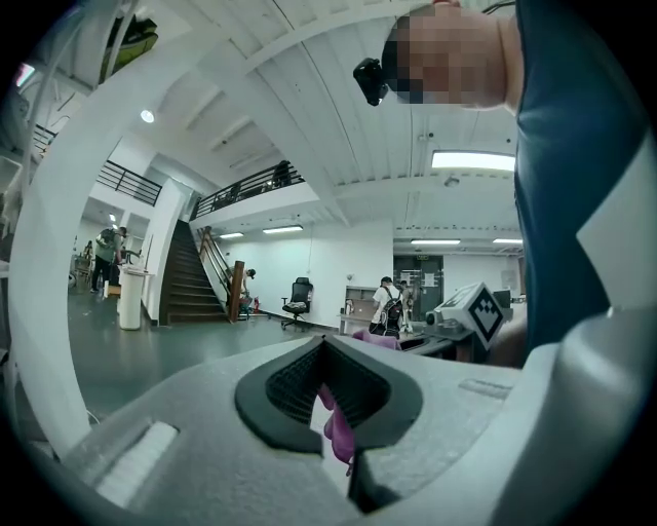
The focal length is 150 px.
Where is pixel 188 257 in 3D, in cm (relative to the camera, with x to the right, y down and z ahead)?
(-359.6, -9.7, 328.1)

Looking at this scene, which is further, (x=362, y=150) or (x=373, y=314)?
(x=373, y=314)

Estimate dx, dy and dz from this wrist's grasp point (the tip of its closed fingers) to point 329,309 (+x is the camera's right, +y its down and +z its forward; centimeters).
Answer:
(5.7, 101.2, 319.1)

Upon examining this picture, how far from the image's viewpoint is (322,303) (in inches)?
133.33

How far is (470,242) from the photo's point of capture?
11.630 ft

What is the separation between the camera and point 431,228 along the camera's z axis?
341.3 cm

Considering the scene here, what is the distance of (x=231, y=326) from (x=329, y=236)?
2813 mm

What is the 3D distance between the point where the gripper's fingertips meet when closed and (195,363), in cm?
183.1

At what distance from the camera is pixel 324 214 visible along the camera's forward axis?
3431mm

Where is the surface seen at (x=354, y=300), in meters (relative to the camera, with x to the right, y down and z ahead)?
(0.585, 0.807, 3.089)

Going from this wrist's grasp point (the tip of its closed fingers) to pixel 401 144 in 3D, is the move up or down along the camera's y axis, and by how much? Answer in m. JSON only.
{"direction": "up", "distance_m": 1.420}

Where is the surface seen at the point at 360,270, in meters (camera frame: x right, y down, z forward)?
(0.736, 0.204, 3.231)

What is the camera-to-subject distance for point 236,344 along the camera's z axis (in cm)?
176.2

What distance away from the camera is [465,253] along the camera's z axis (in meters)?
4.15

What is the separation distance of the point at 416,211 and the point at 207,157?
7827 mm

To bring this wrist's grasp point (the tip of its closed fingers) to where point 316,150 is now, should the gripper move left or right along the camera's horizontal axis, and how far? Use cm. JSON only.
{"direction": "left", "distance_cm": 12.6}

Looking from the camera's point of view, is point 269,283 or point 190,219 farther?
point 190,219

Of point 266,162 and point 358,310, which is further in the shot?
point 266,162

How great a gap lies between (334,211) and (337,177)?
40.60 inches

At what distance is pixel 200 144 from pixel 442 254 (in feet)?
33.19

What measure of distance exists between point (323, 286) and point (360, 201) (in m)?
1.95

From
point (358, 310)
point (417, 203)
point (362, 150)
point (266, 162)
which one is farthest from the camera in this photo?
point (266, 162)

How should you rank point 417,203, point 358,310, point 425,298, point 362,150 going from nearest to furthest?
point 362,150, point 417,203, point 358,310, point 425,298

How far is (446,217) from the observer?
2.81m

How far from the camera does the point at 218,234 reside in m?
4.68

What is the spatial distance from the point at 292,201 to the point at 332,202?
73.6 centimetres

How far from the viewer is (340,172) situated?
6.849 ft
